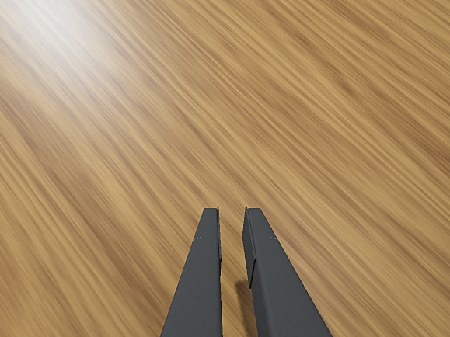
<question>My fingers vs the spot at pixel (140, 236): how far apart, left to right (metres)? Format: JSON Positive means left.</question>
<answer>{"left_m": 0.041}</answer>
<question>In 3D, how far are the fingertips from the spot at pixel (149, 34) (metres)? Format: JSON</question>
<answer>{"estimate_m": 0.122}</answer>
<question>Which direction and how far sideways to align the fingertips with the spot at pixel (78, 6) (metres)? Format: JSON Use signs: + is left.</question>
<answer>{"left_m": 0.086}</answer>
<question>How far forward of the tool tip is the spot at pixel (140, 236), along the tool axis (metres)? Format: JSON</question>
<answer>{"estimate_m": 0.010}</answer>
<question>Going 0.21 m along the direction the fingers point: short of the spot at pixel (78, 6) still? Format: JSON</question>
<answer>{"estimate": false}</answer>
